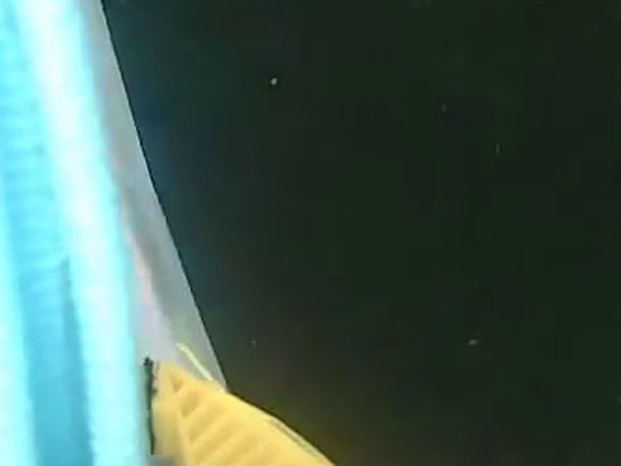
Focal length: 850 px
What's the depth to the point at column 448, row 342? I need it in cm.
20.7
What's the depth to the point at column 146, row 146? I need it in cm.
18.1
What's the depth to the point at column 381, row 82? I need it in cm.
19.2
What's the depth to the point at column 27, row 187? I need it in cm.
8.4
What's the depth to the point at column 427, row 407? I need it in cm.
20.9
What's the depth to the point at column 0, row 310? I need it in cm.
8.1
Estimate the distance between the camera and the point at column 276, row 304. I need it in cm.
19.5
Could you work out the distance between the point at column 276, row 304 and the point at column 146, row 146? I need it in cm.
4.7
